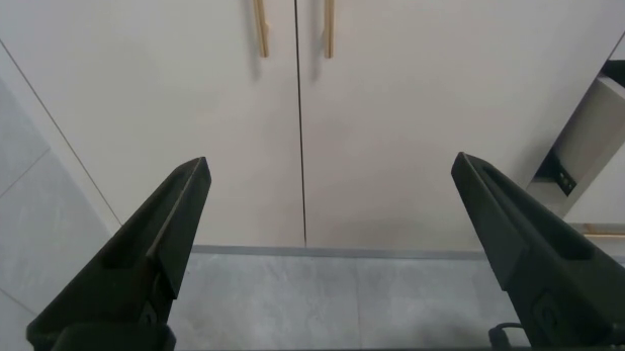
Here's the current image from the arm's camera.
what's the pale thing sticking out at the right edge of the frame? It looks like an open drawer with something dark inside.
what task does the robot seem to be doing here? It's not clear, but the open gripper is facing a cabinet, so it may be about to work with the doors or a drawer.
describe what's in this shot Two black gripper fingers are spread open in front of white cabinet doors with gold-coloured handles, above a grey tiled floor, with what looks like an open drawer at the right.
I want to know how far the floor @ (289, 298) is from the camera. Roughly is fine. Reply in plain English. The camera is 68 centimetres from the floor @ (289, 298).
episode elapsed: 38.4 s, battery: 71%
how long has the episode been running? It's been running for 38.4 s.
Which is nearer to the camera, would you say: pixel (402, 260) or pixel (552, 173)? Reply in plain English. It's pixel (552, 173).
